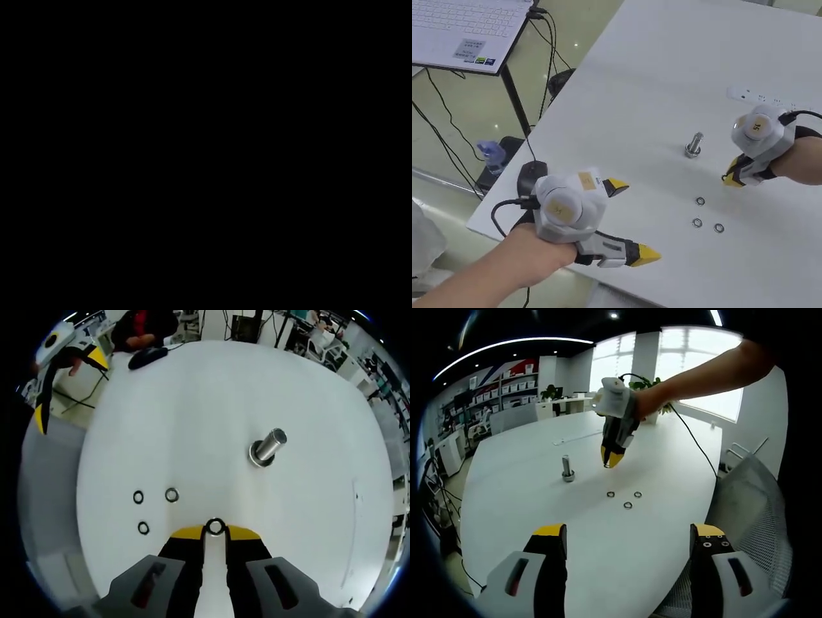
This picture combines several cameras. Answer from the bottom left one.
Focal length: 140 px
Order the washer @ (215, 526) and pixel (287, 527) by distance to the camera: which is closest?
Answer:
the washer @ (215, 526)
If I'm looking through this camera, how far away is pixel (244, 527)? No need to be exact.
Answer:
16 cm
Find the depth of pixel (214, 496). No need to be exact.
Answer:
17 cm
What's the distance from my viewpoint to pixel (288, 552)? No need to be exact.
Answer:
14 cm
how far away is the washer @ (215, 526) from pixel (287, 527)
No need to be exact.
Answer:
11 cm
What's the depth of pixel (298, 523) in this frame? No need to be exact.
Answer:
16 cm
